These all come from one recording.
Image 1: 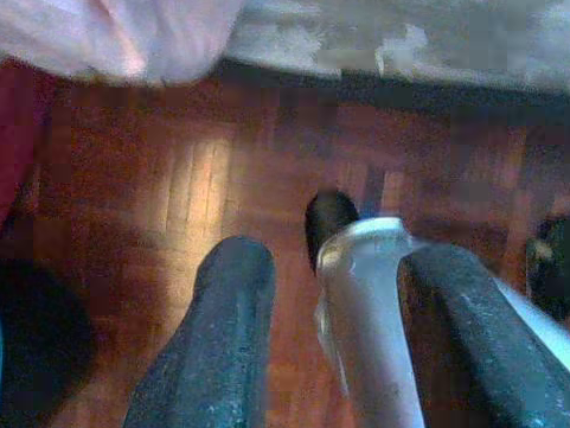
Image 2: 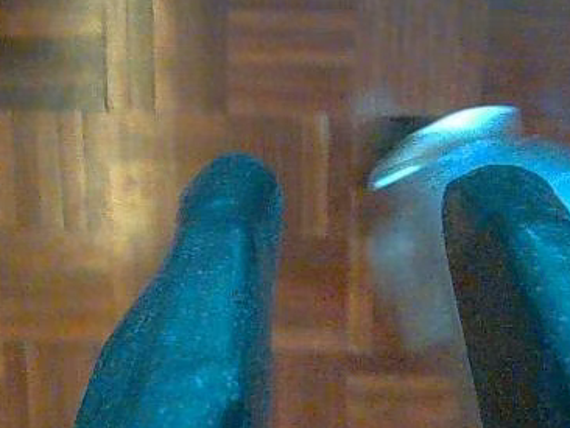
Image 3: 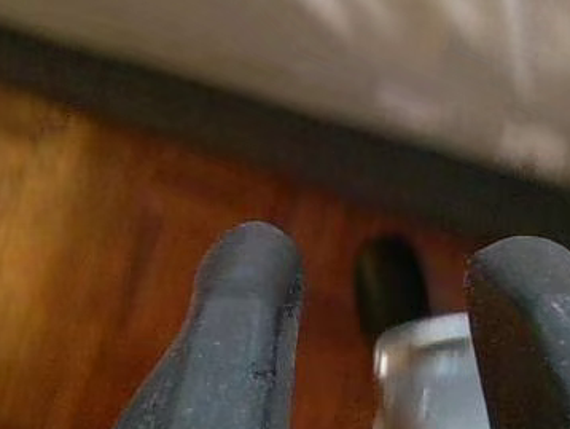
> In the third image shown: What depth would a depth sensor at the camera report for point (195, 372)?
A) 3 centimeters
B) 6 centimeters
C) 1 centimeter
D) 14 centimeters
B
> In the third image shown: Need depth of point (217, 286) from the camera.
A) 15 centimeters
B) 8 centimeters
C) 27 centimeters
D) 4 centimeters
B
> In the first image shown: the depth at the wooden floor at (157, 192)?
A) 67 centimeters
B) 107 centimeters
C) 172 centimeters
A
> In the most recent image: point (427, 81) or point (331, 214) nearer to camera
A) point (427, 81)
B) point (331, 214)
A
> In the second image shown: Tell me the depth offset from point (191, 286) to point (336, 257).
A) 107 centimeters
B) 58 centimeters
B
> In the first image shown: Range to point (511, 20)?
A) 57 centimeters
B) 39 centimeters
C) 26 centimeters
C
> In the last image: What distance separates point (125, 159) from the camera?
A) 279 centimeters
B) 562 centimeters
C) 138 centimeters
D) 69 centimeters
D
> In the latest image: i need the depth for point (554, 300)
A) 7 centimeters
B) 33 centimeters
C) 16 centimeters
A
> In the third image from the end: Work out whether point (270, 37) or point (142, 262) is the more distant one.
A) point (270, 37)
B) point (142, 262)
B
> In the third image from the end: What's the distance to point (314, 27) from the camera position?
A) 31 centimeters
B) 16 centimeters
A
